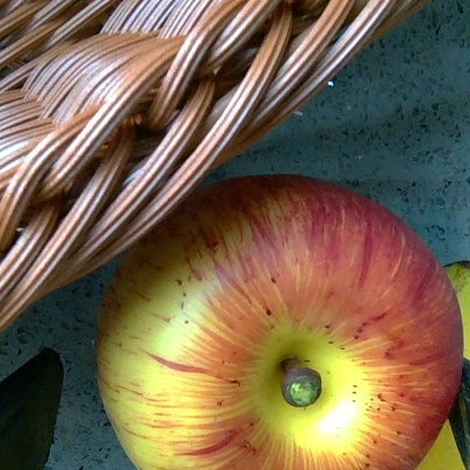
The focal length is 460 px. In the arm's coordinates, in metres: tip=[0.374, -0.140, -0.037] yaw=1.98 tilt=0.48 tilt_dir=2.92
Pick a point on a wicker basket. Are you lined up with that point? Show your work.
Wicker basket: pixel (23, 125)
Where the gripper would land: (245, 366)
Gap right in the picture ≈ -0.045 m
Gap up in the picture ≈ 0.048 m
Picture right, in the arm's axes = (cos(yaw), sin(yaw)) = (cos(1.98), sin(1.98)) = (-0.398, 0.917)
Picture up, in the arm's axes = (-sin(yaw), cos(yaw)) = (-0.917, -0.398)
Move = gap right * picture right + gap up * picture up = -0.045 * (-0.398, 0.917) + 0.048 * (-0.917, -0.398) = (-0.026, -0.060) m
New position = tip + move = (0.374, -0.140) + (-0.026, -0.060) = (0.348, -0.200) m
Distance to move = sqrt((-0.026)^2 + (-0.060)^2) = 0.065 m
Lined up (within 0.02 m)? 0.065 >= 0.02, so no
